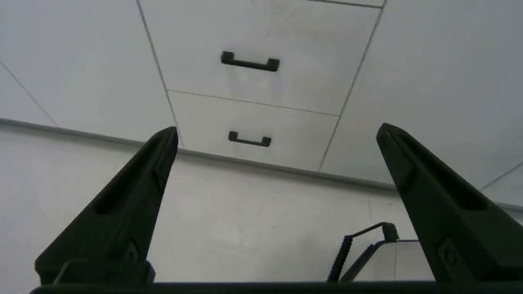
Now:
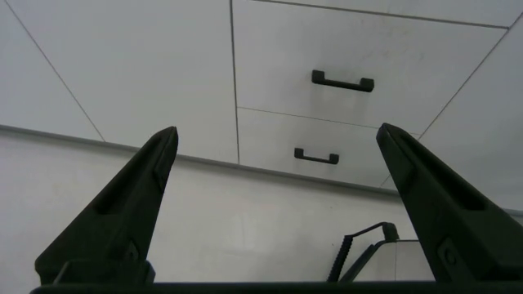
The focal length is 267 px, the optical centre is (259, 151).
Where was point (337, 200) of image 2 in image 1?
[286, 186]
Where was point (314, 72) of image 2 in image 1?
[224, 53]
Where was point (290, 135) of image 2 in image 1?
[223, 118]
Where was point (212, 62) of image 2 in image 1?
[132, 44]
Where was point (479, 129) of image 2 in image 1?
[390, 110]
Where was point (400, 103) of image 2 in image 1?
[310, 83]
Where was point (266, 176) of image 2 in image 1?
[219, 163]
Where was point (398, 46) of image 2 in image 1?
[289, 25]
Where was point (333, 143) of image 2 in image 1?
[262, 125]
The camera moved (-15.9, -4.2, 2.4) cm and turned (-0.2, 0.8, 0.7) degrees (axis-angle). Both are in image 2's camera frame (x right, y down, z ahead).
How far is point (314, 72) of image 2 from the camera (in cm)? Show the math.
Same point in image 1: (224, 53)
Lens distortion: small
Without the rotation = (224, 53) rotated by (0.2, -0.8, -0.7) degrees = (219, 52)
Shift in x = 219 − 314 = -95 px
Pixels from centre = 219 − 259 = -40 px
Depth = (focal length × move right − pixels from centre × move ahead) ÷ shift = (267 × (-15.9) − (-40) × 2.4) ÷ (-95) = (-4245.3 − (-96)) ÷ (-95) = -4149.3 ÷ (-95) = 43.7 cm
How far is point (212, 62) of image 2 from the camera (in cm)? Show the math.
Same point in image 1: (132, 44)
Lens distortion: small
Without the rotation = (132, 44) rotated by (0.2, -0.8, -0.7) degrees = (126, 44)
Shift in x = 126 − 212 = -86 px
Pixels from centre = 126 − 259 = -133 px
Depth = (focal length × move right − pixels from centre × move ahead) ÷ shift = (267 × (-15.9) − (-133) × 2.4) ÷ (-86) = (-4245.3 − (-319.2)) ÷ (-86) = -3926.1 ÷ (-86) = 45.7 cm
